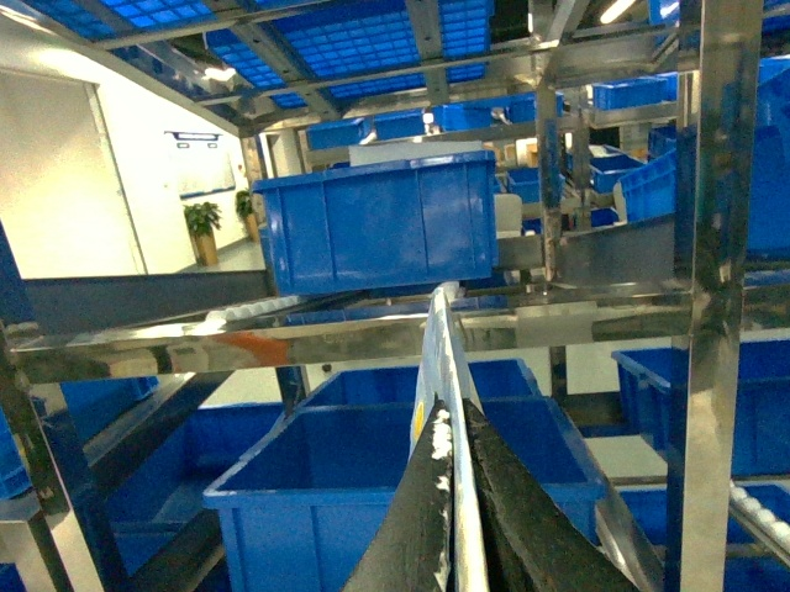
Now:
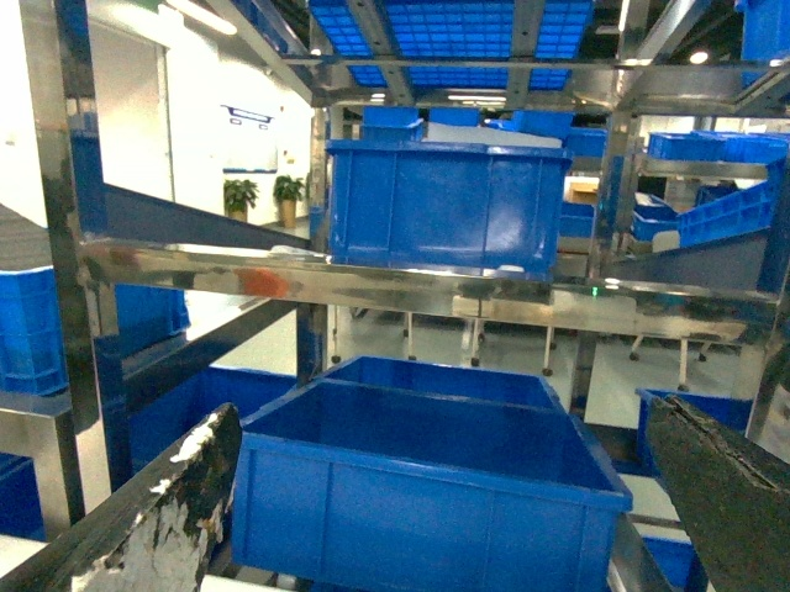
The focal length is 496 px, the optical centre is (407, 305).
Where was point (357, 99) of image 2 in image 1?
[283, 122]
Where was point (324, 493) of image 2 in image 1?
[311, 536]
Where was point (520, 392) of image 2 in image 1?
[501, 382]
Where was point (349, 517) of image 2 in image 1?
[341, 554]
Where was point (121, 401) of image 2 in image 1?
[90, 487]
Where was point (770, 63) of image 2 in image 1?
[674, 25]
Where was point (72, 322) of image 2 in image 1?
[21, 426]
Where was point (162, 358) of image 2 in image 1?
[134, 427]
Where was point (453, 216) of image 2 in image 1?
[391, 234]
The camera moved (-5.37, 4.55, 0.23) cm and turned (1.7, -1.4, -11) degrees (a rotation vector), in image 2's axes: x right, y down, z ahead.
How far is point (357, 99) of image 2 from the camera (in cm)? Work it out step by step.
In image 1: (283, 122)
Lens distortion: small
With the camera's turn undone = (283, 122) rotated by (-1.7, 1.4, 11) degrees = (332, 121)
Shift in x = 332 − 357 = -25 px
Pixels from centre = 332 − 407 = -75 px
Depth = (focal length × move right − pixels from centre × move ahead) ÷ shift = (496 × (-5.37) − (-75) × 0.23) ÷ (-25) = (-2663.52 − (-17.25)) ÷ (-25) = -2646.27 ÷ (-25) = 105.9 cm
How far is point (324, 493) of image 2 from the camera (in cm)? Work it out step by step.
In image 1: (311, 536)
Lens distortion: small
With the camera's turn undone = (311, 536) rotated by (-1.7, 1.4, 11) degrees = (278, 531)
Shift in x = 278 − 324 = -46 px
Pixels from centre = 278 − 407 = -129 px
Depth = (focal length × move right − pixels from centre × move ahead) ÷ shift = (496 × (-5.37) − (-129) × 0.23) ÷ (-46) = (-2663.52 − (-29.67)) ÷ (-46) = -2633.85 ÷ (-46) = 57.3 cm
